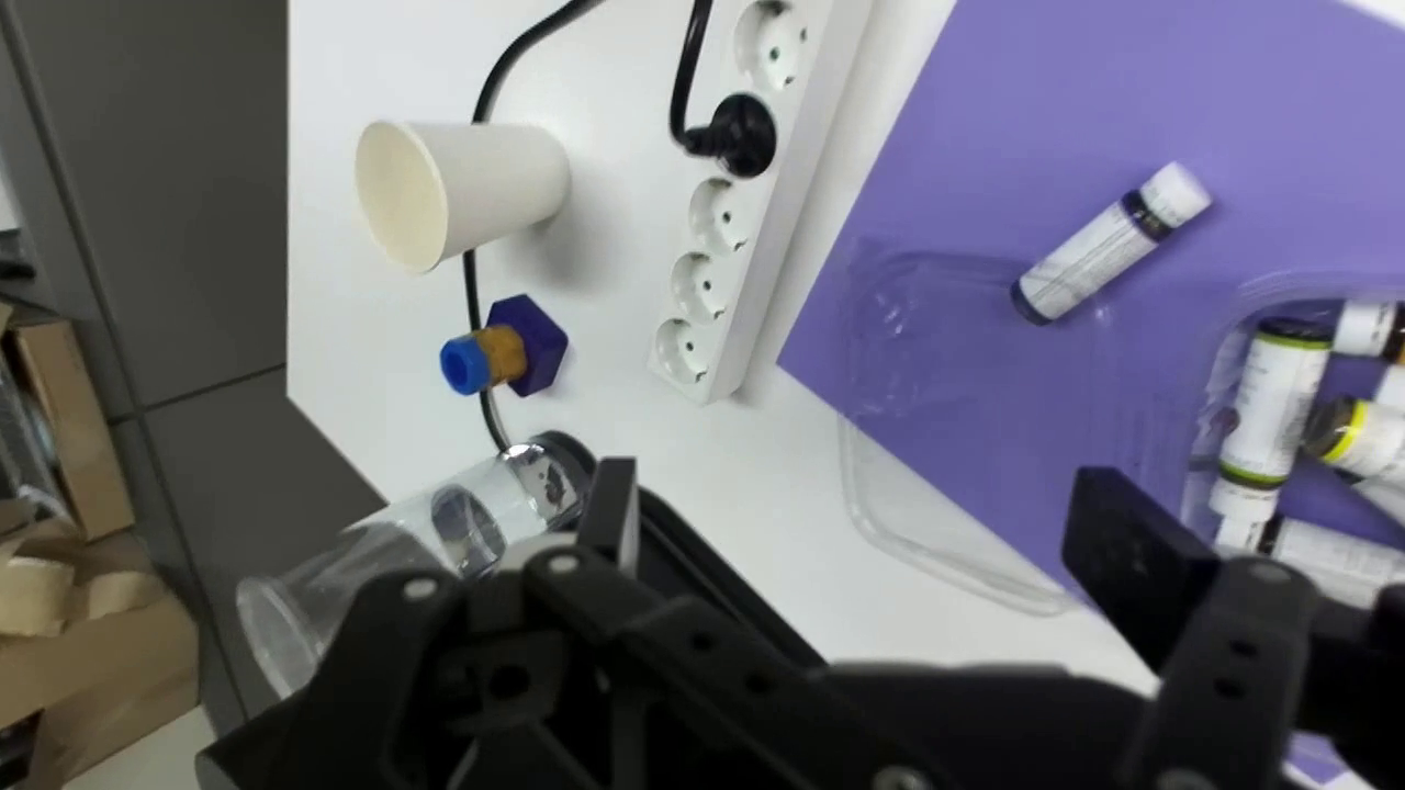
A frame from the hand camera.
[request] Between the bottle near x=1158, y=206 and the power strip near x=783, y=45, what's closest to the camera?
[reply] bottle
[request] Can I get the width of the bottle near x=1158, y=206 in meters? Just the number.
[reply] 0.024
